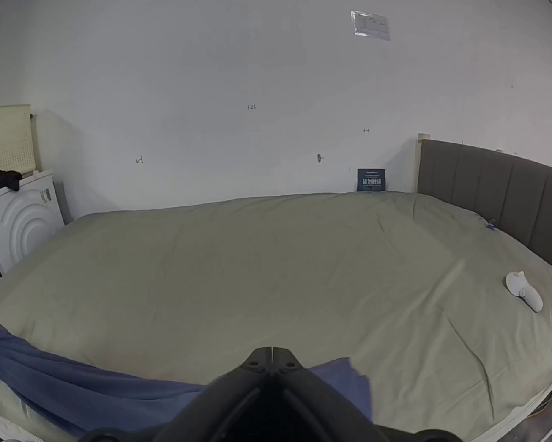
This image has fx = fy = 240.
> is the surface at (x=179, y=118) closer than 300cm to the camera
yes
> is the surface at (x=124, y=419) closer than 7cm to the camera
no
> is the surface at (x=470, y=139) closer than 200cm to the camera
yes
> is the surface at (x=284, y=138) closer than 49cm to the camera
no
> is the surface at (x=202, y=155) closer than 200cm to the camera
yes
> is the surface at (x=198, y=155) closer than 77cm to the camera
no
